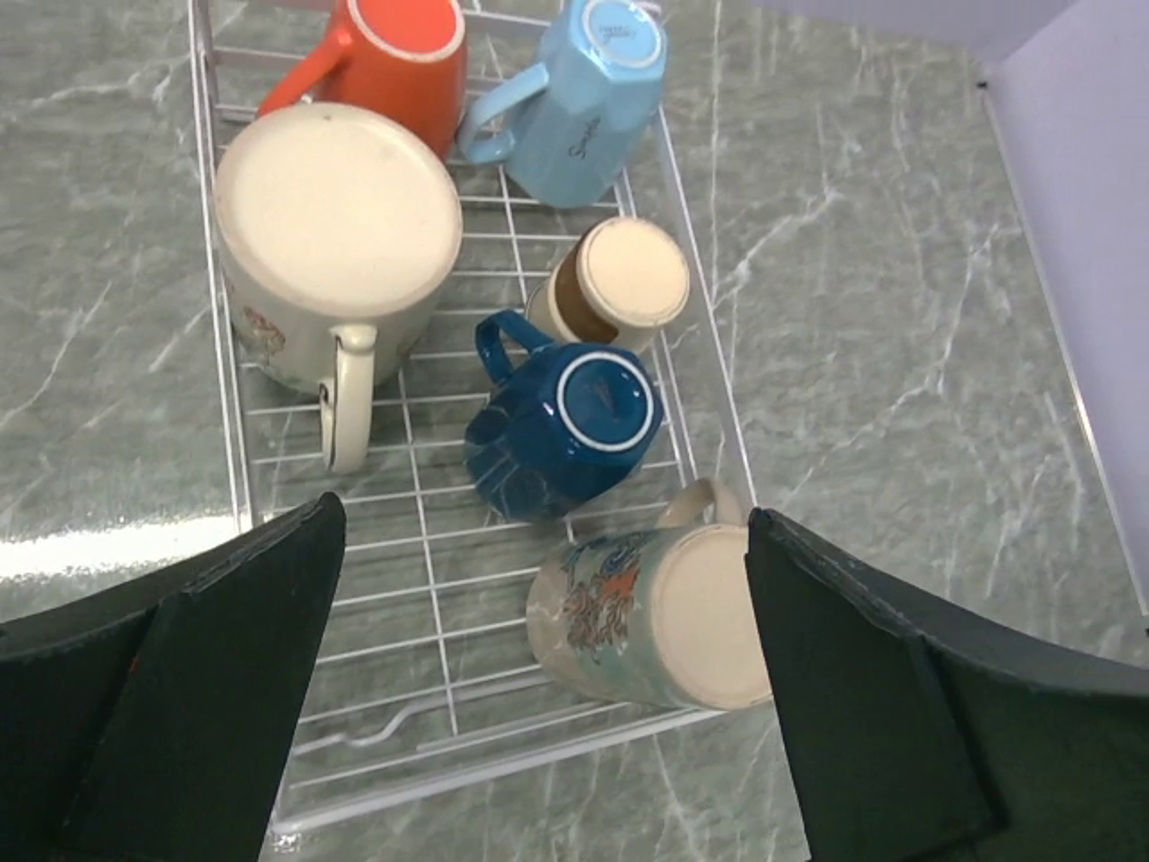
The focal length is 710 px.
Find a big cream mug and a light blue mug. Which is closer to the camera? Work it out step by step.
Big cream mug: pixel (333, 225), depth ≈ 29.2 cm
Light blue mug: pixel (584, 99), depth ≈ 38.4 cm
Depths: 29.2 < 38.4
Closer to the camera: big cream mug
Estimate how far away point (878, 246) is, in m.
0.64
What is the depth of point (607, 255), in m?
0.37
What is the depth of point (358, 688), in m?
0.40
